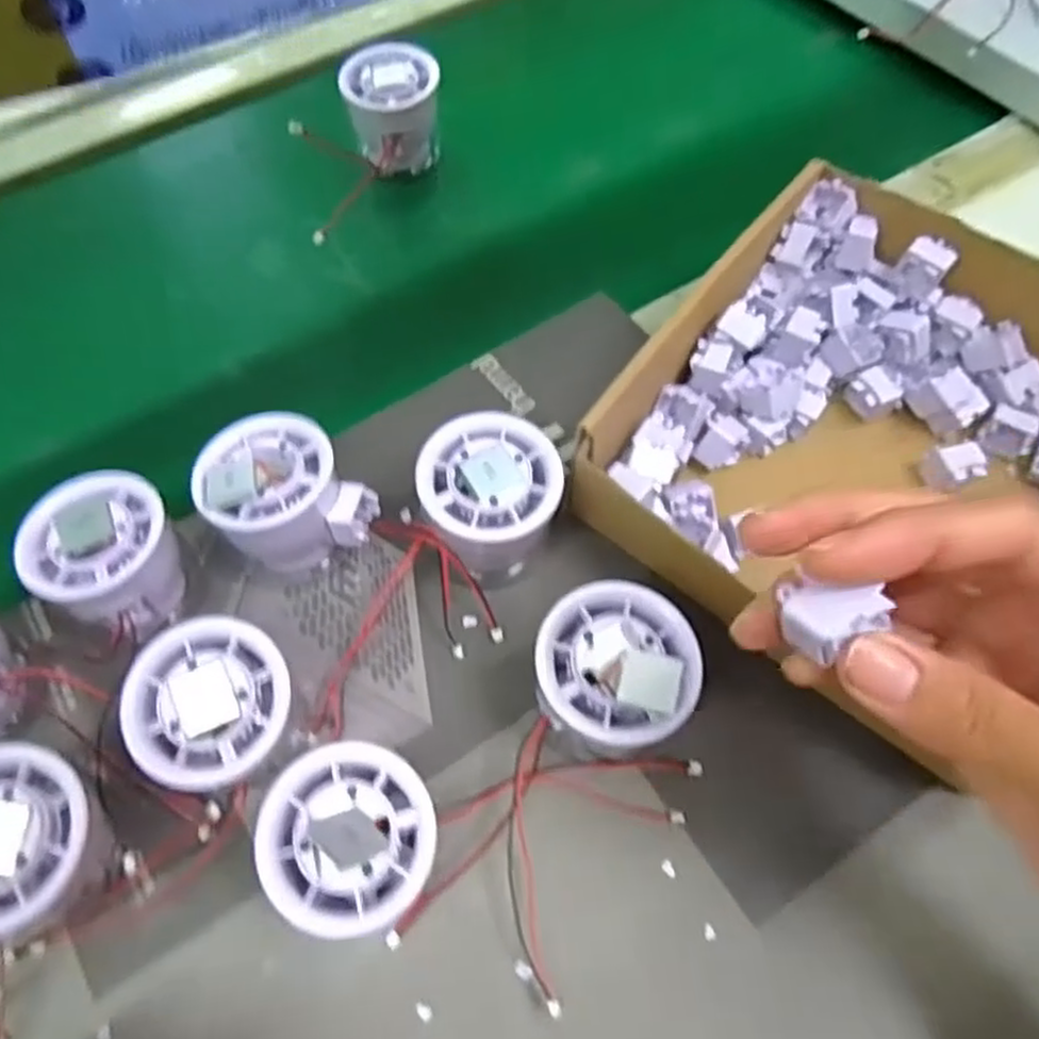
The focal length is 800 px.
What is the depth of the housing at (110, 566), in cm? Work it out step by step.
Opposite edges: (12, 556), (180, 556)
Actual size ≈ 7.1 cm
Size in the image = 180 - 12 = 168 px
Depth = focal length * actual size / size in the image = 800 * 7.1 / 168 = 33.8 cm
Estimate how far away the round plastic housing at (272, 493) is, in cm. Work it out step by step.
Opposite edges: (220, 430), (327, 561)
Actual size ≈ 7.3 cm
Size in the image = sqrt((327 - 220)^2 + (561 - 430)^2) = 169 px
Depth = focal length * actual size / size in the image = 800 * 7.3 / 169 = 34.6 cm
